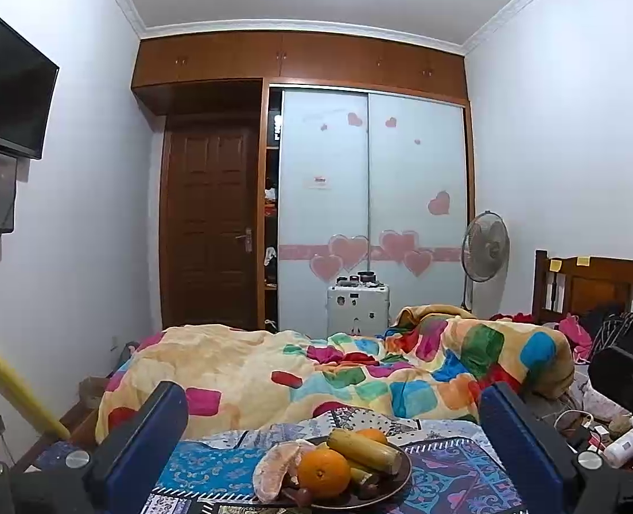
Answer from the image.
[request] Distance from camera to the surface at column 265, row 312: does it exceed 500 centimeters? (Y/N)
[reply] N.
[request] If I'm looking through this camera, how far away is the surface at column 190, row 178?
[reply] 281 centimeters.
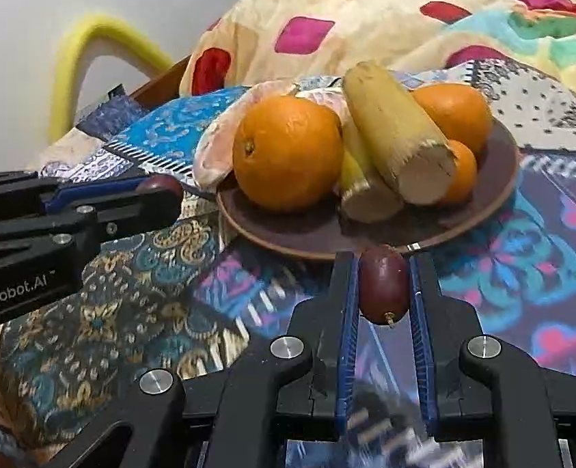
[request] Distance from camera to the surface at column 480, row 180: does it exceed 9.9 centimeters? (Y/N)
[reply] Y.
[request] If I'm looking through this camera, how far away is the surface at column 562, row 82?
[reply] 40 centimeters.
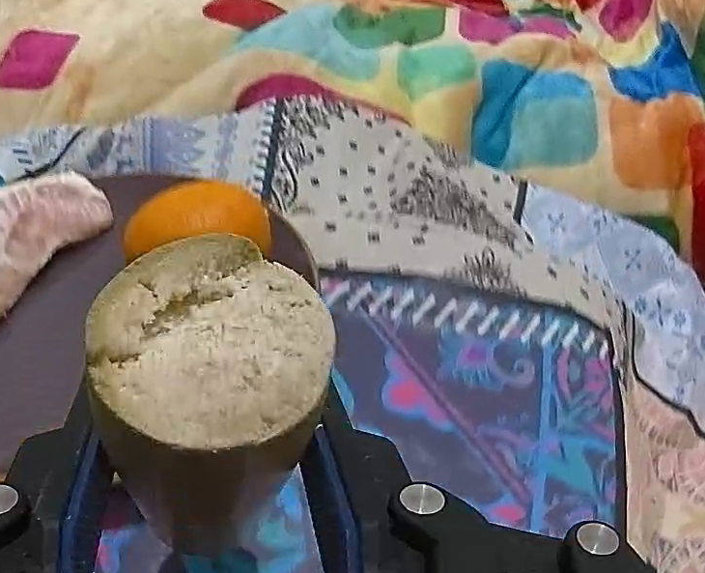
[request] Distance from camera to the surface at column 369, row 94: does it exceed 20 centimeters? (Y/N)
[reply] Y.
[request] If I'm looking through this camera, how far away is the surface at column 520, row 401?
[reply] 24 centimeters.
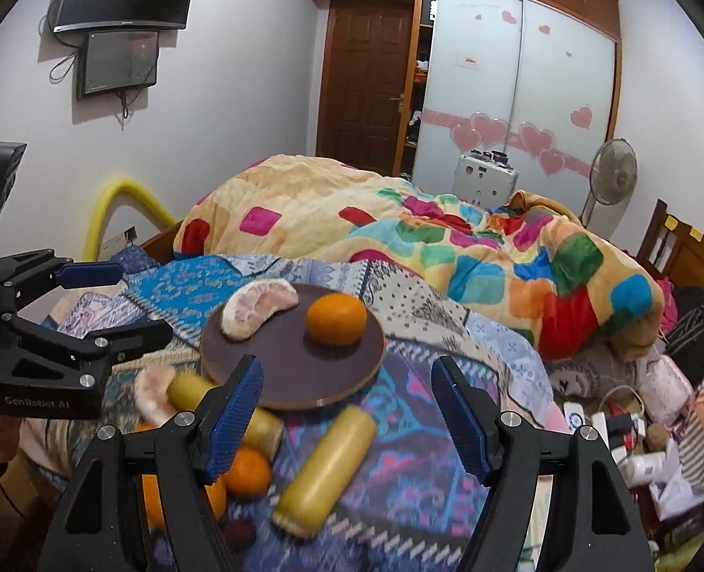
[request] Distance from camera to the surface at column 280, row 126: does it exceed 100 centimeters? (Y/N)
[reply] Y.
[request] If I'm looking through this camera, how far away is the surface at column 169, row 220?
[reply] 129 centimeters.
